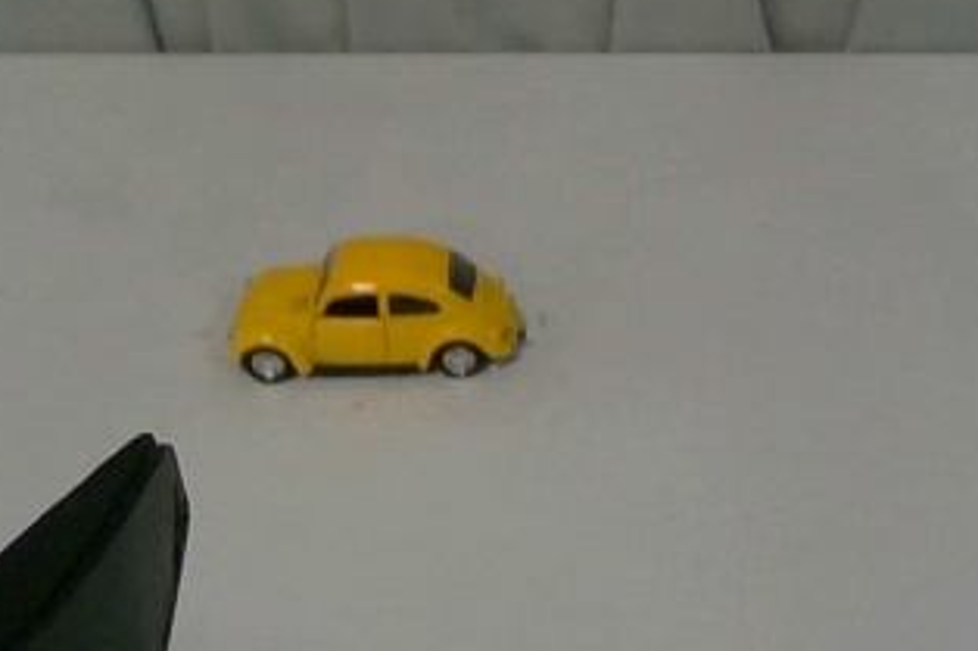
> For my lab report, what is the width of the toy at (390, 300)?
0.049 meters.
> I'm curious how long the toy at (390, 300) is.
0.103 meters.
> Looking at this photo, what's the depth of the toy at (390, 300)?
0.458 meters.
